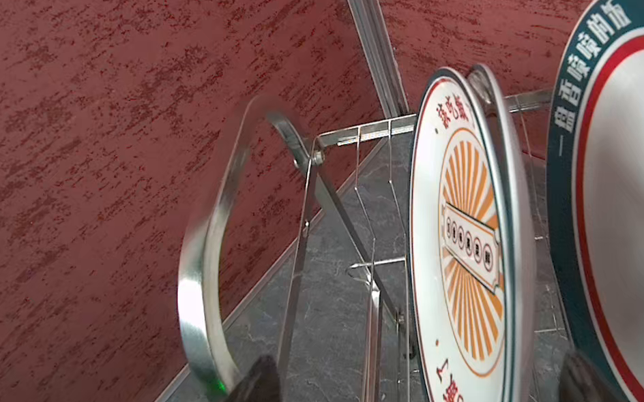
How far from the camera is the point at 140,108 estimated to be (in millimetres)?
555

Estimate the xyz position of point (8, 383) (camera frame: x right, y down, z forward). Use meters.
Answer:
(-0.314, 0.169, 0.587)

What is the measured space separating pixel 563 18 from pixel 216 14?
0.41m

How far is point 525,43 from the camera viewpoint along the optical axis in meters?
0.54

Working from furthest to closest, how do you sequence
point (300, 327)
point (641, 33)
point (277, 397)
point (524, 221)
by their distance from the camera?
point (300, 327) → point (641, 33) → point (524, 221) → point (277, 397)

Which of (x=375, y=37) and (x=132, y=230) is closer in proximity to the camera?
(x=132, y=230)

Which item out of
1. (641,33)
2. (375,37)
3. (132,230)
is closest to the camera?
(641,33)

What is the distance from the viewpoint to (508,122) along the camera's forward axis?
15.5cm

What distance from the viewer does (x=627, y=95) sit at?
0.20 metres

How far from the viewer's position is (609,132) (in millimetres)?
229

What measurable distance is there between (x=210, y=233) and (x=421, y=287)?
0.447 feet

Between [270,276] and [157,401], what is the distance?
201 mm

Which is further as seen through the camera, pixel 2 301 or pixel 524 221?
pixel 2 301

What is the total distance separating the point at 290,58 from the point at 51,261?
1.152 ft

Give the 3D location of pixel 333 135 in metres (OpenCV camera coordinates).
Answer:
(0.011, -0.047, 0.349)

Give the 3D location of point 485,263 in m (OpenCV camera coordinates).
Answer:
(0.073, 0.026, 0.200)

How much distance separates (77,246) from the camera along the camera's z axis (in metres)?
0.57

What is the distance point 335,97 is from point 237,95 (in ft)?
0.59

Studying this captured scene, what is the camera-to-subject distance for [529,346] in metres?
0.14

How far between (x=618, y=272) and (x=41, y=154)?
517mm

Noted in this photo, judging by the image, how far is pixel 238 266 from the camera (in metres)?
0.74

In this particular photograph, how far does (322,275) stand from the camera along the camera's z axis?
0.69 m

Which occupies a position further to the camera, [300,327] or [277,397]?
[300,327]
